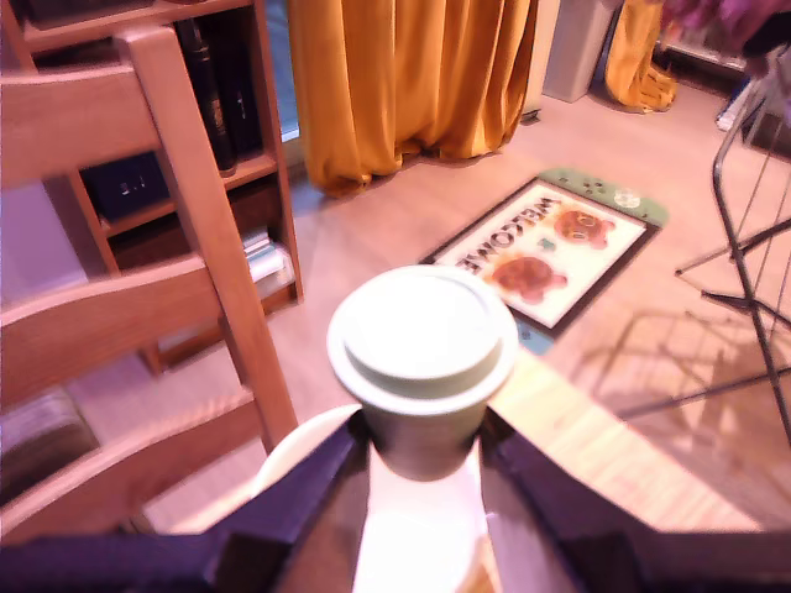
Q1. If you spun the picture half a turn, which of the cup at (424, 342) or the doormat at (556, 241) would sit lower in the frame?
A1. the doormat

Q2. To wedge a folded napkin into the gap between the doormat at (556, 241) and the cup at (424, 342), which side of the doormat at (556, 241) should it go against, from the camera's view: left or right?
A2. left

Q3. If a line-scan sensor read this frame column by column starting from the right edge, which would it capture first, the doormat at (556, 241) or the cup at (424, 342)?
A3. the doormat

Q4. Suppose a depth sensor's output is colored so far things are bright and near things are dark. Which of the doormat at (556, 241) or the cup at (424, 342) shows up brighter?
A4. the doormat

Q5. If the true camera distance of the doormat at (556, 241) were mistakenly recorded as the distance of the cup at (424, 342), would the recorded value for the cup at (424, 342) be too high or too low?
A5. too high

